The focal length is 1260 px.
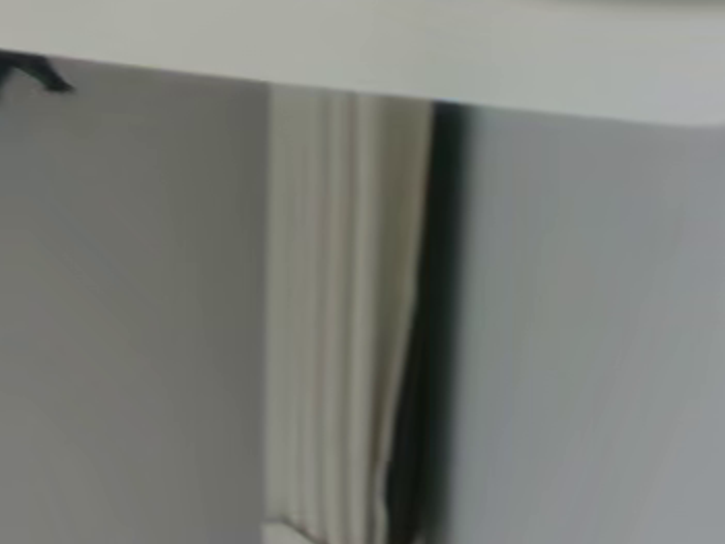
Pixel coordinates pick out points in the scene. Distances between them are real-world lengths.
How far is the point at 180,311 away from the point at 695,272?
82.1 centimetres

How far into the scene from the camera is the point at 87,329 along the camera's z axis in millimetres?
1430

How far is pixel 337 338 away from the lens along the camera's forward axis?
1187 millimetres

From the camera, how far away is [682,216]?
74.3cm

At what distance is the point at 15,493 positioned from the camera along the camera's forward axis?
4.654ft

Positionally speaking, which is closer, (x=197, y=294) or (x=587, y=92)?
(x=587, y=92)

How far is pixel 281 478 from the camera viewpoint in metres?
1.24

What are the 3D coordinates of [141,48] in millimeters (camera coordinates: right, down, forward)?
(-97, -99, 572)

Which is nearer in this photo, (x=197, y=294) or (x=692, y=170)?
(x=692, y=170)

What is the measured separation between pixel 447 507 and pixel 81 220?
1.776 ft

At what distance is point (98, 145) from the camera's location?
1430 millimetres

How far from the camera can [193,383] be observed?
1444 mm

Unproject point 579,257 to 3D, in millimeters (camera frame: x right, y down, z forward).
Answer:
(155, -10, 895)

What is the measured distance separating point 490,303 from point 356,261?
0.510 ft

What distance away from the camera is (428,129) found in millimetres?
1166

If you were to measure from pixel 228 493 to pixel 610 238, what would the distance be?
736 millimetres

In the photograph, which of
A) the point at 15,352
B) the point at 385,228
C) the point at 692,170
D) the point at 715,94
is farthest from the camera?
the point at 15,352

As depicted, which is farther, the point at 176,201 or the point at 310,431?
the point at 176,201

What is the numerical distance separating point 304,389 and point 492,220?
269 mm

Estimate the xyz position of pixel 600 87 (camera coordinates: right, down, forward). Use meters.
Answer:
(0.112, -0.087, 0.595)

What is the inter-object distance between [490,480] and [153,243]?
549 millimetres

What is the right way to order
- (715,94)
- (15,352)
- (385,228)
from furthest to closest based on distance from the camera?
(15,352) → (385,228) → (715,94)

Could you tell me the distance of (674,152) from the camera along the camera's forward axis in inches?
29.80
